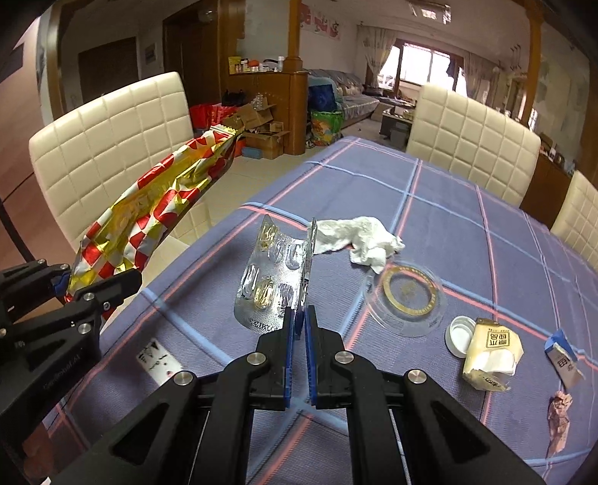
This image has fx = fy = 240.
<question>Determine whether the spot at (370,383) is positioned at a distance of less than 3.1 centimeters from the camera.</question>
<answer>no</answer>
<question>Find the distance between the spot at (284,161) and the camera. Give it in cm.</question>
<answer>Roughly 216.1 centimeters.</answer>
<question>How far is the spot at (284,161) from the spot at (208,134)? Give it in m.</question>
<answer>Around 2.108 meters, point to point.</answer>
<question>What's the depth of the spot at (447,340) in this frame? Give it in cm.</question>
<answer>About 16.2 centimeters from the camera.</answer>
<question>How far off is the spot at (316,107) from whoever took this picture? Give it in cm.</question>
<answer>Its depth is about 234.2 centimeters.</answer>
